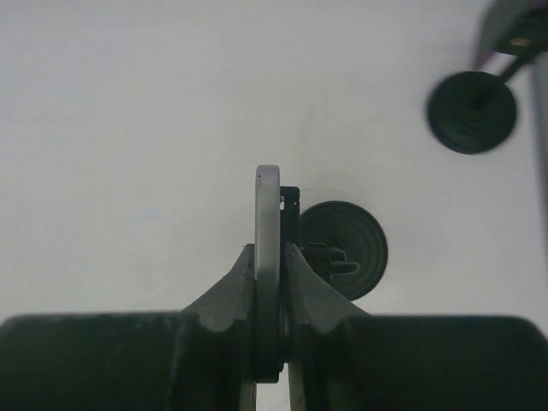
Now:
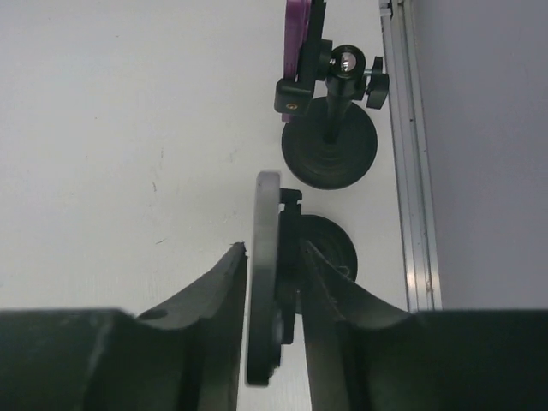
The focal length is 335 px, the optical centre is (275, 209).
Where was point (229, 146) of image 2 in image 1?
[372, 106]
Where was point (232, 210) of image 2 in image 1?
[372, 162]
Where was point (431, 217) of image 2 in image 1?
out of view
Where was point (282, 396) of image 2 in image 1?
hidden
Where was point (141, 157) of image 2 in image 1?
[288, 107]
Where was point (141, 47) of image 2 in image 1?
[293, 13]
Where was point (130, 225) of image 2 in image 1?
[274, 167]
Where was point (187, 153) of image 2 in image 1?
[332, 108]
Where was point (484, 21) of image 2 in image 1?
out of view
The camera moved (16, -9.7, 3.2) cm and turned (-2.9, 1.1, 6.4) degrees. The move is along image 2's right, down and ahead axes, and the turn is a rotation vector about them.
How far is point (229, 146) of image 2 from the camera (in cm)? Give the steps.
In image 1: (372, 106)
Lens distortion: small
Corrected for the turn = (372, 106) rotated by (2.9, -1.1, -6.4) degrees = (354, 78)
Disparity in x = 354 − 229 = 125 px
Pixels from centre = 354 − 275 = 79 px
Depth = (focal length × move right − pixels from centre × move ahead) ÷ disparity = (335 × 16 − 79 × 3.2) ÷ 125 = (5360 − 252.8) ÷ 125 = 5107.2 ÷ 125 = 40.9 cm
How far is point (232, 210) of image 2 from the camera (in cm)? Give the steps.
In image 1: (372, 162)
Lens distortion: small
Corrected for the turn = (372, 162) rotated by (2.9, -1.1, -6.4) degrees = (359, 135)
Disparity in x = 359 − 232 = 127 px
Pixels from centre = 359 − 275 = 84 px
Depth = (focal length × move right − pixels from centre × move ahead) ÷ disparity = (335 × 16 − 84 × 3.2) ÷ 127 = (5360 − 268.8) ÷ 127 = 5091.2 ÷ 127 = 40.1 cm
